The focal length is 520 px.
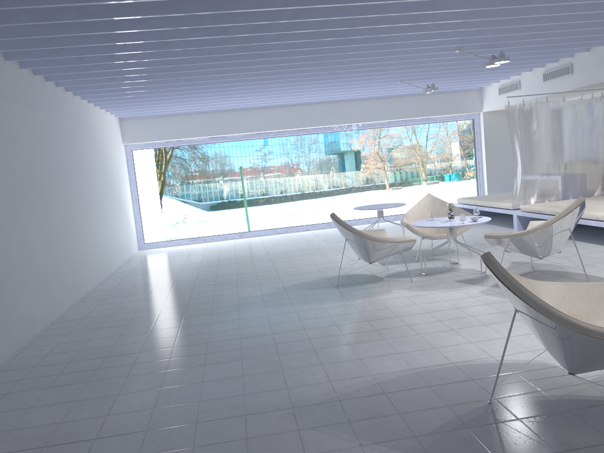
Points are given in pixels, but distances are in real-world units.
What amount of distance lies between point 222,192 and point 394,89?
446cm

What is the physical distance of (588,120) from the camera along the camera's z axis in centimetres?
777

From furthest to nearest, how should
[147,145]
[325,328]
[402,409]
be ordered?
[147,145], [325,328], [402,409]

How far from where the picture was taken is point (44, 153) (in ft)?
17.8

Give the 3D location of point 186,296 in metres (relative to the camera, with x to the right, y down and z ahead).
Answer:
(-1.23, 0.75, 5.60)

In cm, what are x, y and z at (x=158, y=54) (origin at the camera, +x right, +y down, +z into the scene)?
(-143, -171, 519)

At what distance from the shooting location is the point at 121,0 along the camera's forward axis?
3.47m

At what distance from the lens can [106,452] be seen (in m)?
2.48

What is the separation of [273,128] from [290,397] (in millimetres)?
7626

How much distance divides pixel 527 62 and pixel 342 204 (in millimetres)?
5239

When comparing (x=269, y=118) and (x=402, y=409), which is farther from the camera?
(x=269, y=118)

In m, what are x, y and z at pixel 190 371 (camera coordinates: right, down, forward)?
(-0.72, 0.95, 3.41)

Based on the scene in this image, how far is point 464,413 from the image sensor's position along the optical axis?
8.22 feet

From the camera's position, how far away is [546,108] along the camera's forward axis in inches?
303

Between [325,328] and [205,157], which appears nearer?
[325,328]

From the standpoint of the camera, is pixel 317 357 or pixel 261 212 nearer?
pixel 317 357

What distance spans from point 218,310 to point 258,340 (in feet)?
3.59

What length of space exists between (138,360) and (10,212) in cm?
184

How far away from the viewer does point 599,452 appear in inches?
82.3

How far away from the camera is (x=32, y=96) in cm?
528

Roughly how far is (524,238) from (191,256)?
17.8 feet

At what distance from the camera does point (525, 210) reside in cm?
748

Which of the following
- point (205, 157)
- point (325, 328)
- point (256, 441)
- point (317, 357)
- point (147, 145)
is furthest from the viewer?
point (205, 157)
